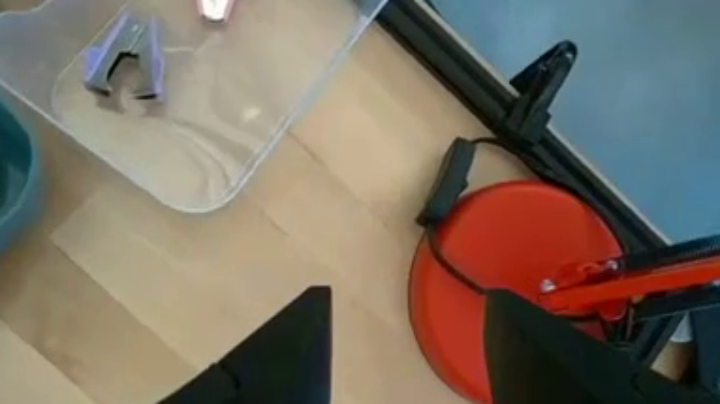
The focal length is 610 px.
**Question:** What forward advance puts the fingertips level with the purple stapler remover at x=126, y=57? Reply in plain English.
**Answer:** Along the tool axis, the purple stapler remover at x=126, y=57 sits beyond the tool tip by 27.5 cm.

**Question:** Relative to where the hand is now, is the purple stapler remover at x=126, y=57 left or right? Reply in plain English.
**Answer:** To reach the purple stapler remover at x=126, y=57, the hand has to go left.

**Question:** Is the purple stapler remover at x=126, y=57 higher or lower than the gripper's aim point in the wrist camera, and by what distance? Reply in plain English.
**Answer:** Seen from the wrist camera, the purple stapler remover at x=126, y=57 sits off the gripper axis vertically, at 1.4 cm up.

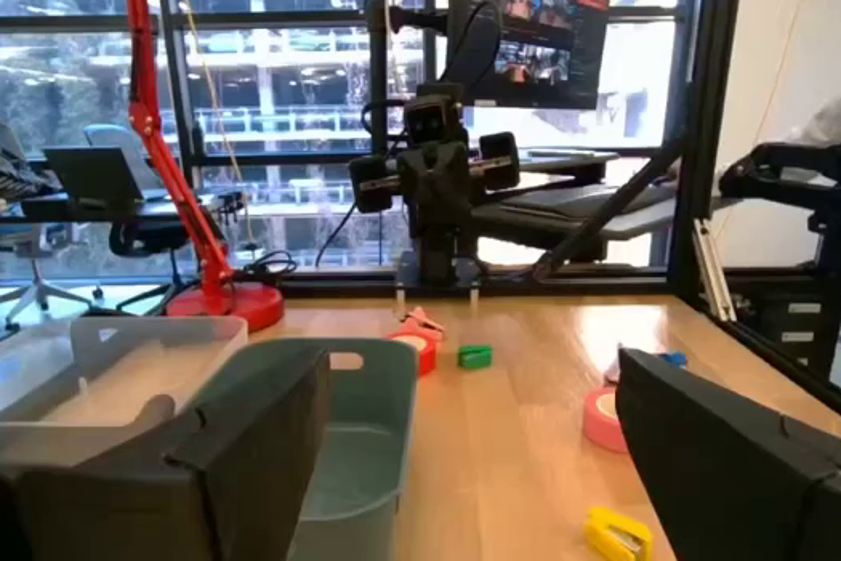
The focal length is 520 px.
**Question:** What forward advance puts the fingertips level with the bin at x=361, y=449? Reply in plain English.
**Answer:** Along the tool axis, the bin at x=361, y=449 sits beyond the tool tip by 24.3 cm.

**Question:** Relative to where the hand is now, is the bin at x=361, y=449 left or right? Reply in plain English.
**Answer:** To reach the bin at x=361, y=449, the hand has to go left.

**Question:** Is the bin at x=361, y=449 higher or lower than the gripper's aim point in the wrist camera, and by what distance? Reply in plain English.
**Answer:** Seen from the wrist camera, the bin at x=361, y=449 sits off the gripper axis vertically, at 21.3 cm down.

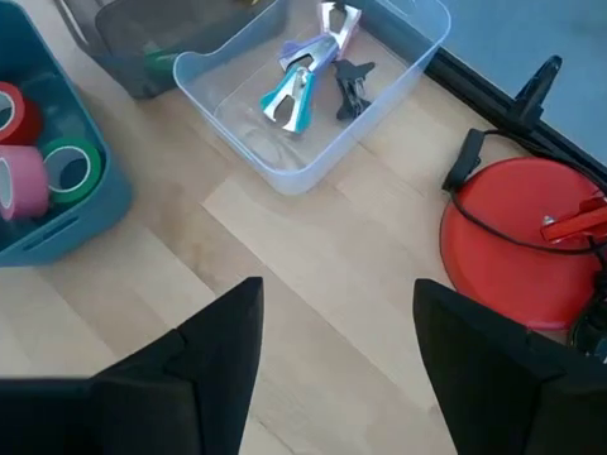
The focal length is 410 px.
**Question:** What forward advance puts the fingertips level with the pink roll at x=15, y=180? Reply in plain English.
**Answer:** Along the tool axis, the pink roll at x=15, y=180 sits beyond the tool tip by 21.9 cm.

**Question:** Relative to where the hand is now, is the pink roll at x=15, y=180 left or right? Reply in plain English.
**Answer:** To reach the pink roll at x=15, y=180, the hand has to go left.

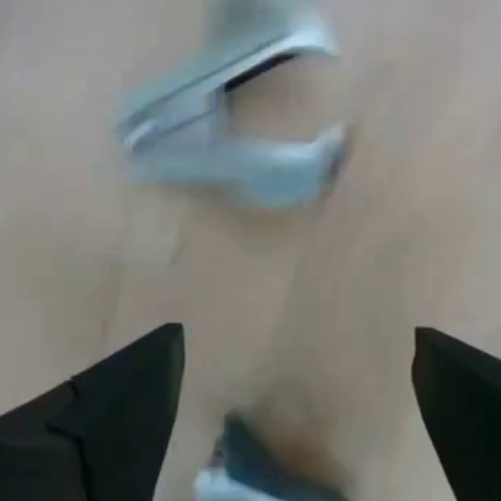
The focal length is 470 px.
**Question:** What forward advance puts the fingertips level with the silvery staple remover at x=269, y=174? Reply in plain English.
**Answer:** Along the tool axis, the silvery staple remover at x=269, y=174 sits beyond the tool tip by 3.6 cm.

